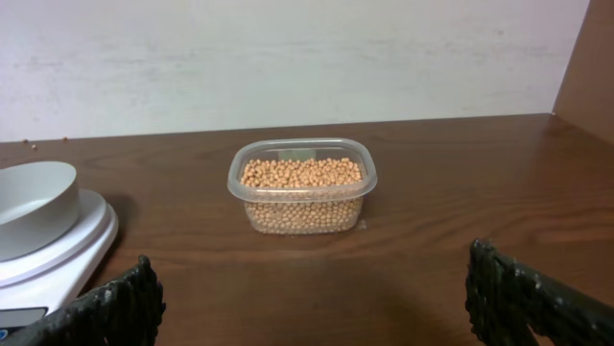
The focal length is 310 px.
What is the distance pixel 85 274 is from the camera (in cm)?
29.6

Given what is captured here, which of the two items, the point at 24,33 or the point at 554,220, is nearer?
the point at 554,220

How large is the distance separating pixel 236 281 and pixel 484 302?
260mm

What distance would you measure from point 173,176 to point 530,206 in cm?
49.5

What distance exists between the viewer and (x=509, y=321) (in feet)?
0.258

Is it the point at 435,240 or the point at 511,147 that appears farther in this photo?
the point at 511,147

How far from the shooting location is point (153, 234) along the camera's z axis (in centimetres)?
36.5

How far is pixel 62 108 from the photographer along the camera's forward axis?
57.9 centimetres

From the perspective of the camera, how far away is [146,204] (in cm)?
41.8

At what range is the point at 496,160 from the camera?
48.6 cm

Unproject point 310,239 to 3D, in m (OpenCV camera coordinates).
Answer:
(0.007, 0.077, 0.350)

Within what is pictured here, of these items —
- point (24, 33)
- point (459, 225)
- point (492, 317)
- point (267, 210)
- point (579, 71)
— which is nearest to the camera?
point (492, 317)

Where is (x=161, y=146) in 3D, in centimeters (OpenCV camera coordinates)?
(-26.1, -4.5, 56.9)

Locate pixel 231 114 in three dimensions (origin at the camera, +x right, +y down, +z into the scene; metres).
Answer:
(-0.140, -0.109, 0.605)

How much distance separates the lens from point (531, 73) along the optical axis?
0.599m

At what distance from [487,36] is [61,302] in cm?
71.4

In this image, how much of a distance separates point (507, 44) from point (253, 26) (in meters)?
0.465

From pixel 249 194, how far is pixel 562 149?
52.5 centimetres

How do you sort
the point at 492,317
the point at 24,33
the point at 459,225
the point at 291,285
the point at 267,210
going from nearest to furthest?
the point at 492,317
the point at 291,285
the point at 267,210
the point at 459,225
the point at 24,33

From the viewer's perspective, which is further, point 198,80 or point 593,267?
point 198,80

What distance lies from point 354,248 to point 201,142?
1.204ft

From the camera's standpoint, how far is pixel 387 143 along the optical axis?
547 millimetres

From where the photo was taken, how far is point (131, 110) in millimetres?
588
